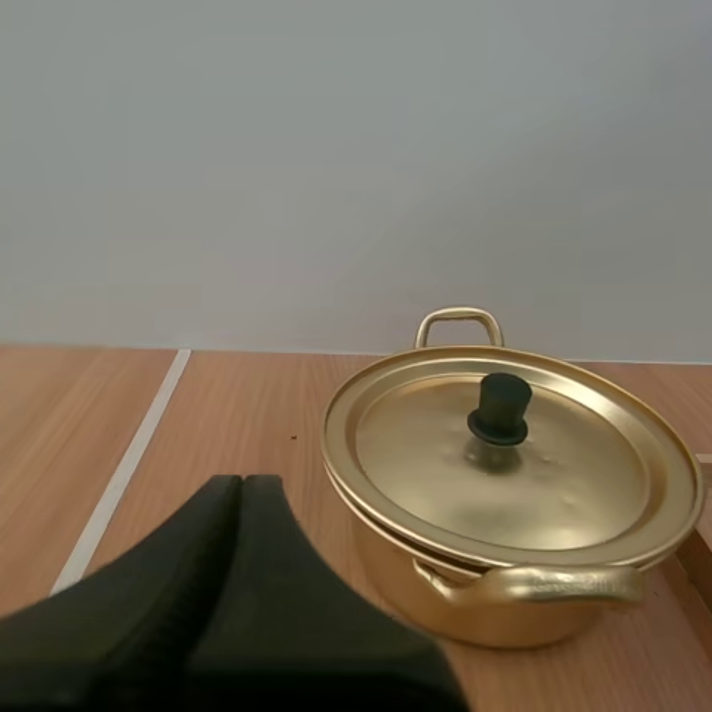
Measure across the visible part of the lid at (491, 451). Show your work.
Physical span ~ 16.9 cm
Edges: (356, 375), (667, 551)
Span in the image = sqrt((667 - 356)**2 + (551 - 375)**2) = 357 px
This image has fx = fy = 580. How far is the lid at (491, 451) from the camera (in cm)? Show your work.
Distance from the camera = focal length * physical span / span in the image = 580 * 16.9 / 357 = 27.5 cm
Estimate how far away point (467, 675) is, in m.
0.25
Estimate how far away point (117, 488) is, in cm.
35.5
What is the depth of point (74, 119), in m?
0.41
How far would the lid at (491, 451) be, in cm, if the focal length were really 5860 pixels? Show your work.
Distance from the camera = focal length * physical span / span in the image = 5860 * 16.9 / 357 = 277.4 cm
